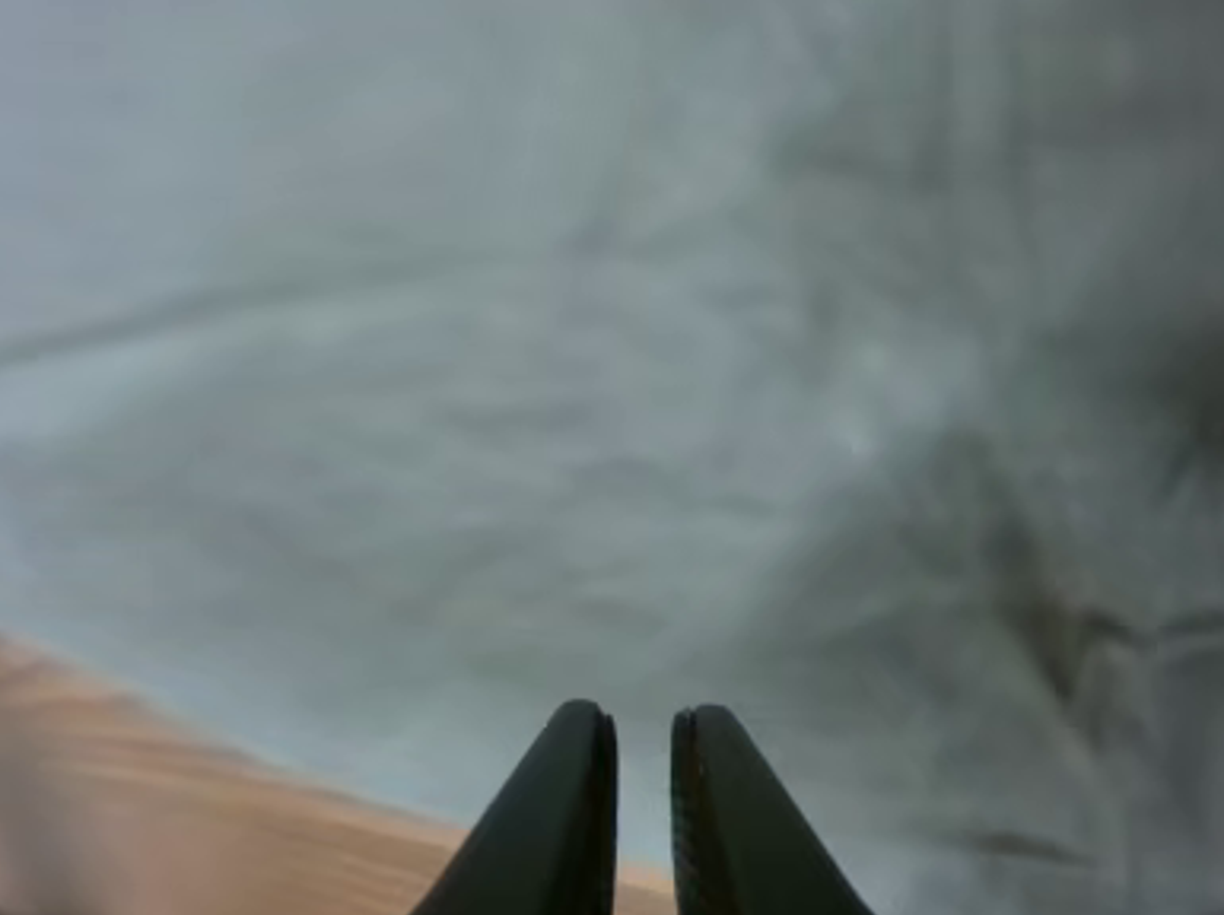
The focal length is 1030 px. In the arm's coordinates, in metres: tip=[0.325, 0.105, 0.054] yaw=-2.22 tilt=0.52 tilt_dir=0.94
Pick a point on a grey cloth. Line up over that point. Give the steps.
Grey cloth: at (497, 262)
Going straight down, the gripper lands at: (876, 447)
Gap right in the picture ≈ -0.068 m
Gap up in the picture ≈ 0.016 m
Picture right, in the arm's axes = (cos(yaw), sin(yaw)) = (cos(-2.22), sin(-2.22)) = (-0.605, -0.797)
Picture up, in the arm's axes = (-sin(yaw), cos(yaw)) = (0.797, -0.605)
Move = gap right × picture right + gap up × picture up = -0.068 × (-0.605, -0.797) + 0.016 × (0.797, -0.605) = (0.054, 0.045) m
Target = tip + move = (0.325, 0.105) + (0.054, 0.045) = (0.379, 0.150) m
Distance to move = √(0.054² + 0.045²) = 0.070 m
Lined up to begin with (within 0.02 m)? 0.070 ≥ 0.02, so no
